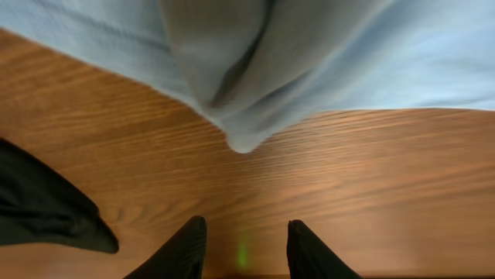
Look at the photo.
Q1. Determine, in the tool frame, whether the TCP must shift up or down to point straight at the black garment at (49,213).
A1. down

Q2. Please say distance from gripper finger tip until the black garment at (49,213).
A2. approx 243 mm

